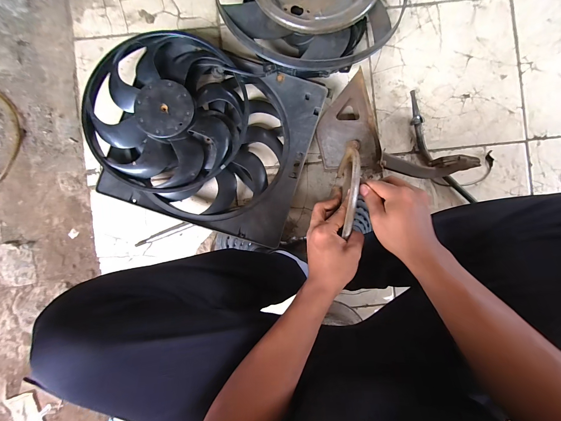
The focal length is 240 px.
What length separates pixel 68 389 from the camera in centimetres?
24.1

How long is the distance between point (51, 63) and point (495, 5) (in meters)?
1.16

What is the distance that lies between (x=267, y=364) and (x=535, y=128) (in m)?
0.88

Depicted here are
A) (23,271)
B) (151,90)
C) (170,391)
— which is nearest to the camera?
(170,391)

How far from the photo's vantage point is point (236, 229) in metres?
0.59

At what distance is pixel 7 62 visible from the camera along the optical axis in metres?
0.58

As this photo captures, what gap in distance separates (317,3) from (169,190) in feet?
1.73

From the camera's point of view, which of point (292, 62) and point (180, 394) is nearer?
point (180, 394)

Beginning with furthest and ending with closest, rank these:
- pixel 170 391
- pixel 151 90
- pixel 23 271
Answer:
pixel 23 271
pixel 151 90
pixel 170 391

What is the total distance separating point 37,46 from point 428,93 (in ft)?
3.25

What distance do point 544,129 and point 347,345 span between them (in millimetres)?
785

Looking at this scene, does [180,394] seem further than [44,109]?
No

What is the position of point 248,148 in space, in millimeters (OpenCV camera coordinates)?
(-85, -166, 655)

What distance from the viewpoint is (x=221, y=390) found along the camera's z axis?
0.30 meters

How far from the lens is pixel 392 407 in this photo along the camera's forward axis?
0.952 feet

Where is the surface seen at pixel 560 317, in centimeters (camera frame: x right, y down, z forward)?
(36.4, 13.9, 31.6)

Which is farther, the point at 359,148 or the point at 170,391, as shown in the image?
the point at 359,148

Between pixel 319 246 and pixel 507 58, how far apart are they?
774 mm

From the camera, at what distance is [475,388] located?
283mm

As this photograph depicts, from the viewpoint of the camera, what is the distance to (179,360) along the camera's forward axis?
29.5cm

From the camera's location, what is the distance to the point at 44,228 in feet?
2.09

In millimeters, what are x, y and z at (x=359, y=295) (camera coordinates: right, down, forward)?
(214, 232, 662)

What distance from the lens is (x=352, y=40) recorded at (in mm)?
580
